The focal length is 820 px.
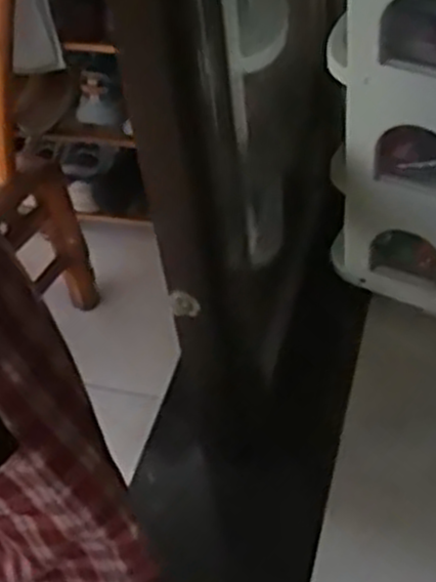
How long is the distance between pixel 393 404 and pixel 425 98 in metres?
0.507

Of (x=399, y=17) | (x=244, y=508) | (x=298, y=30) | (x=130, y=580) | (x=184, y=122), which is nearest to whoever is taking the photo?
(x=184, y=122)

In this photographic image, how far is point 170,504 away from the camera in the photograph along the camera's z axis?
1.427 metres

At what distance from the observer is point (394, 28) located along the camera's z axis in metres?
0.967

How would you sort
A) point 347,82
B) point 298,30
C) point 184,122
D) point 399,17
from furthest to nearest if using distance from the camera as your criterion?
1. point 298,30
2. point 347,82
3. point 399,17
4. point 184,122

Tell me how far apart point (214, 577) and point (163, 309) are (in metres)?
0.448

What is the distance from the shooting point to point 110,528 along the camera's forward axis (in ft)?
2.268

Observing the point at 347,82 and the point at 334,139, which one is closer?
the point at 347,82

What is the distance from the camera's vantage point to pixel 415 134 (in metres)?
1.086

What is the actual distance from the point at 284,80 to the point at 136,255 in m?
0.380

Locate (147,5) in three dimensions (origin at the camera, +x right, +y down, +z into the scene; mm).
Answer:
(-57, -231, 656)

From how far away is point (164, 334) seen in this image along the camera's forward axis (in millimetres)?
1358

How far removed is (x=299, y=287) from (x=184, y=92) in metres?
0.698

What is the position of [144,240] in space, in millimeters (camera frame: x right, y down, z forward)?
(-122, -86, 1392)

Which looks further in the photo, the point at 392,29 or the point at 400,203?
the point at 400,203

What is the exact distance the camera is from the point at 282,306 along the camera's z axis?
132.3 cm

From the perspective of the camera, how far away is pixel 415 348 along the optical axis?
1.331 metres

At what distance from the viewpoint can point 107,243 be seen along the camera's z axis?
1398 millimetres

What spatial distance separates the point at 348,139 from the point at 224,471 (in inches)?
22.92

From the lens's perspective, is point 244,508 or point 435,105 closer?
point 435,105

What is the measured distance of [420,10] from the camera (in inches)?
36.59

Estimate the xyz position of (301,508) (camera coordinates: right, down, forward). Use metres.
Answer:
(0.129, 0.332, 1.277)

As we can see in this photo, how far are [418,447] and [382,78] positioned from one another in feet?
1.922
